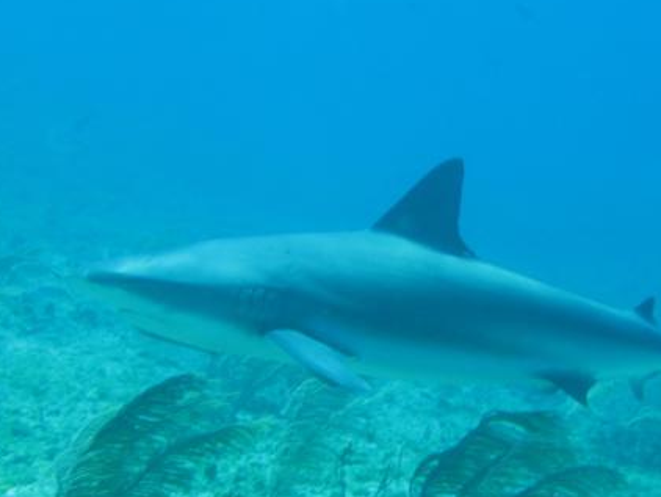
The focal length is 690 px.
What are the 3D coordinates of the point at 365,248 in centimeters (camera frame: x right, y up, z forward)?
(30, -1, 553)

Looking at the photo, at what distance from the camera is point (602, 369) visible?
18.9 feet

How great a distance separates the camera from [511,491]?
5.94 meters

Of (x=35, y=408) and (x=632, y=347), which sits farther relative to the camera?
(x=35, y=408)

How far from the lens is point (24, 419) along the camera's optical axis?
8907 millimetres

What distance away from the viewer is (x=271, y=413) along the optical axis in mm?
10871

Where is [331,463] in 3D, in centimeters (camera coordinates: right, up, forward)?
(3, -263, 839)

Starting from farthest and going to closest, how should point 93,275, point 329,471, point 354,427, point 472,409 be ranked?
1. point 472,409
2. point 354,427
3. point 329,471
4. point 93,275

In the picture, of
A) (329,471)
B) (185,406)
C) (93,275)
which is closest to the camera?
(93,275)

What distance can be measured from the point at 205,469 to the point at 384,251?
3.50 m

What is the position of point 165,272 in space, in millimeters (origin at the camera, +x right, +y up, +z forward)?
(-1134, -179, 5032)

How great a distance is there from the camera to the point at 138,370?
39.7ft

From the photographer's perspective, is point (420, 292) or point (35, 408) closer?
point (420, 292)

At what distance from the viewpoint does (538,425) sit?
17.8 feet

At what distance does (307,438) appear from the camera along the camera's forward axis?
24.6ft

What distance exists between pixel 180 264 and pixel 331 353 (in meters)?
1.32

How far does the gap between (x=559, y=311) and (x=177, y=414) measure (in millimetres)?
3354

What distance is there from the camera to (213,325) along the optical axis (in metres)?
5.04

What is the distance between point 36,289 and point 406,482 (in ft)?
37.6

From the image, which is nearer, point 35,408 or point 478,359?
point 478,359

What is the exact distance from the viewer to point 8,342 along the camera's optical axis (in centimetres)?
1215

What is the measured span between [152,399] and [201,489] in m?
2.06

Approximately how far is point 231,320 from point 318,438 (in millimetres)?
2980
